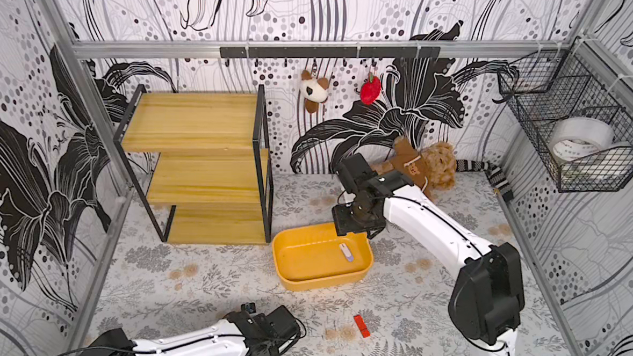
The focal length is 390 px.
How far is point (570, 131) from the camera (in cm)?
75.2
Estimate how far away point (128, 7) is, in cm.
87.5
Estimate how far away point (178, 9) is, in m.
0.89
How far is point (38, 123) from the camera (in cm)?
84.7
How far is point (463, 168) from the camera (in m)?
1.23
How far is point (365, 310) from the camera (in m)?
0.95
